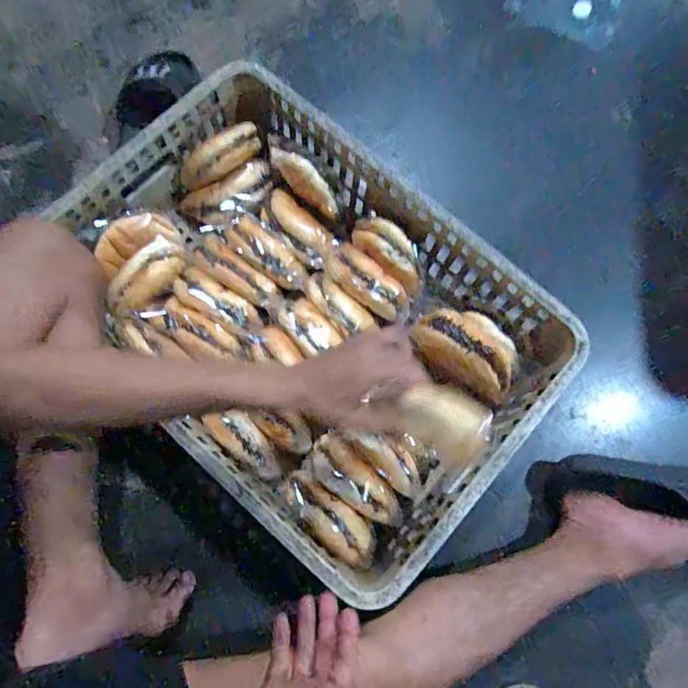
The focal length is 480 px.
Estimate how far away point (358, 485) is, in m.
0.582
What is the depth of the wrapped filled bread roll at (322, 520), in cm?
58.7
